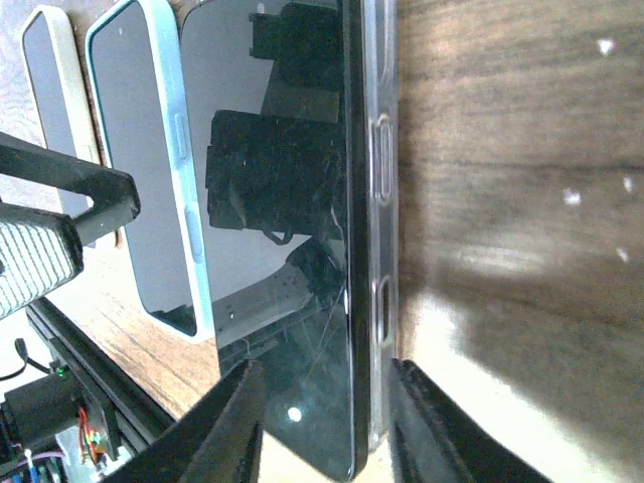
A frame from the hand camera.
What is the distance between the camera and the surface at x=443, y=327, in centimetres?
About 10.5 cm

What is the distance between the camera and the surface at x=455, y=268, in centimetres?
About 9.9 cm

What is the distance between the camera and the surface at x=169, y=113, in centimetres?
About 15.6 cm

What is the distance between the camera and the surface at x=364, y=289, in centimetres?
About 10.1 cm

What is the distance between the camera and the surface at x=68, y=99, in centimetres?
About 23.3 cm

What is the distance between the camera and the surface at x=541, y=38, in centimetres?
About 7.5 cm

